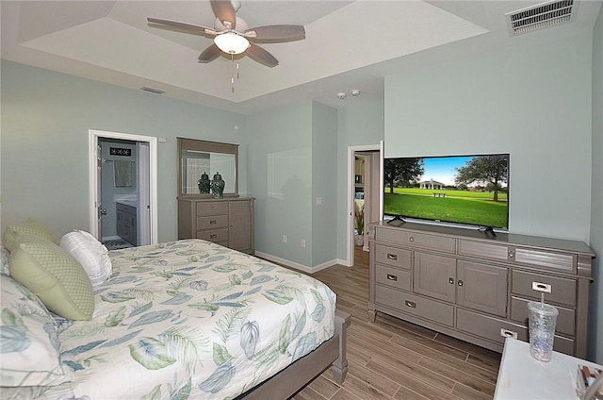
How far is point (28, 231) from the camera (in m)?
1.874
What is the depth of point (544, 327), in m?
1.308
